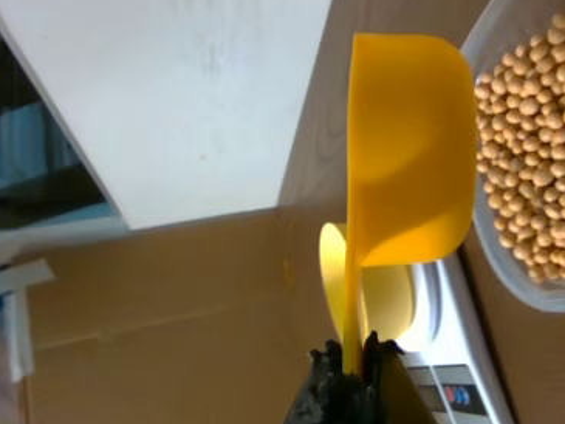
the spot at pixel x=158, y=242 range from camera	1225 mm
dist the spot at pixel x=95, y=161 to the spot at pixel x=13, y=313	482 mm
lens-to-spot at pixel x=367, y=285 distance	373 mm
